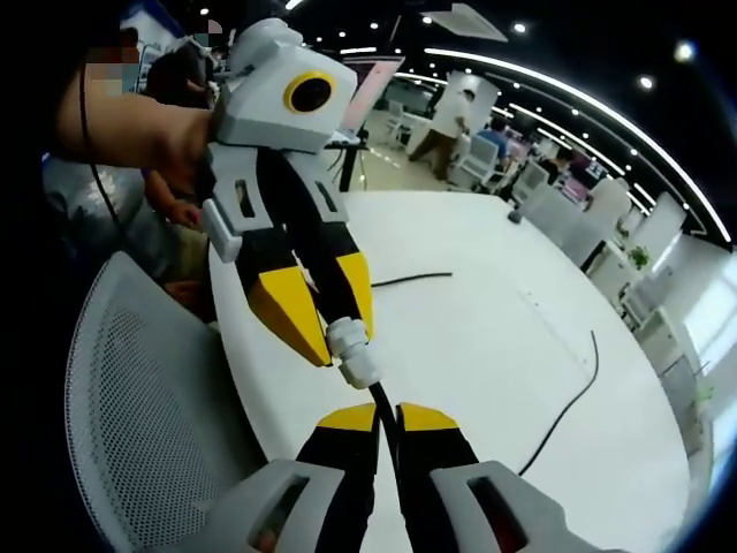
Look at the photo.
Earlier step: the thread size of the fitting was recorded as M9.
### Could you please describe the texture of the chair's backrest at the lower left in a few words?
Fine perforated mesh

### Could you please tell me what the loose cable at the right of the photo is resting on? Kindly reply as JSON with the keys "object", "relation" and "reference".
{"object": "cable", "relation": "on", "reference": "table"}

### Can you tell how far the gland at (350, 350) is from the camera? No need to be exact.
About 10 centimeters from the camera.

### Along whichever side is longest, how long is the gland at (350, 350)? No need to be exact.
I'd guess 3 centimeters.

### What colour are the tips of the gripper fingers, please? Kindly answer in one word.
Yellow

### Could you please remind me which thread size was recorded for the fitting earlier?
The recorded thread size was M9.

